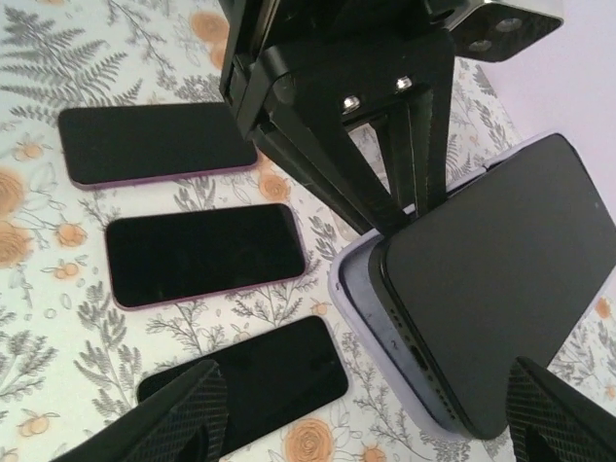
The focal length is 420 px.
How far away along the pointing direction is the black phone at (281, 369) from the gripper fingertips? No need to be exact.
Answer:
17cm
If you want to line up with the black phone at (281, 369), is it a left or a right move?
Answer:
Left
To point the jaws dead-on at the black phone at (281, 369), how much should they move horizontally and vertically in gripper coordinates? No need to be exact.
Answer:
Left: 7cm, down: 16cm
